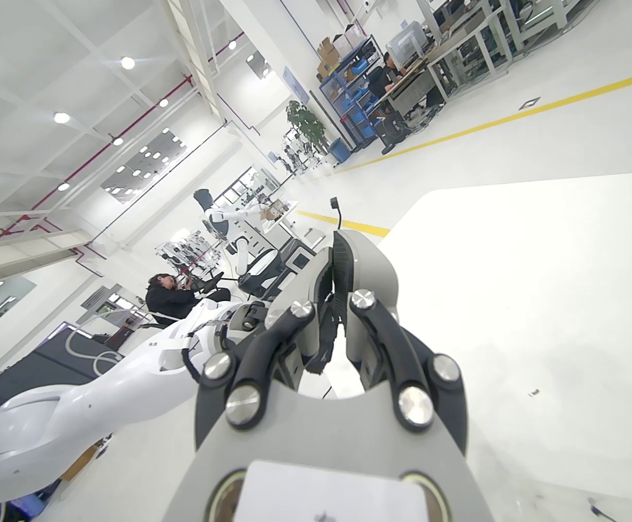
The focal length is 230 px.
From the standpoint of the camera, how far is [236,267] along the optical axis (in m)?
2.932

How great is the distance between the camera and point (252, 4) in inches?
135.16

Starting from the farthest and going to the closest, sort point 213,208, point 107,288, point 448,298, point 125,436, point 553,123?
point 107,288 → point 125,436 → point 213,208 → point 553,123 → point 448,298

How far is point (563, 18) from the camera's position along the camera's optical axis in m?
2.008

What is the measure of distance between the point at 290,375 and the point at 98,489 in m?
3.868

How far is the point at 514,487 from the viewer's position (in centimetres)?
22.9

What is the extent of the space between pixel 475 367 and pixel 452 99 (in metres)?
4.161

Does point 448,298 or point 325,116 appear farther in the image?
point 325,116

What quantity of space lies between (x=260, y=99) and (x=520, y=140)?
6.203m

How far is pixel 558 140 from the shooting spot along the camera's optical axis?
1.294 metres

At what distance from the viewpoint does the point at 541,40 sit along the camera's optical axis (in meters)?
2.257

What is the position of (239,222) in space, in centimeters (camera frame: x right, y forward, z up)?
(-92.3, 284.4, 48.9)

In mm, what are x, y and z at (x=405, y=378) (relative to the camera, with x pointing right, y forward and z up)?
(25, 63, -32)

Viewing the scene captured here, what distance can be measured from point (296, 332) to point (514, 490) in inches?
12.59

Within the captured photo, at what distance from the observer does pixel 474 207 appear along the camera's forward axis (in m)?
0.507

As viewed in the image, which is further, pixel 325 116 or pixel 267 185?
pixel 267 185

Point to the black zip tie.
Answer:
[334,201]

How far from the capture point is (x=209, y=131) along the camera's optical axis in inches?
238.02
